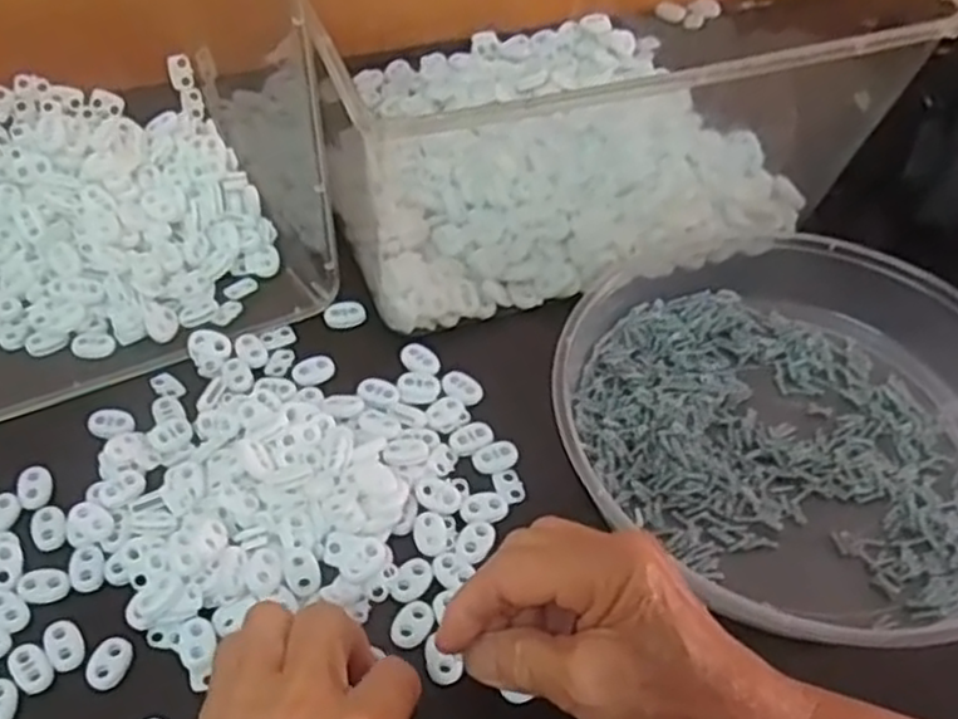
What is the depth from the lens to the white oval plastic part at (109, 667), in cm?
36.8
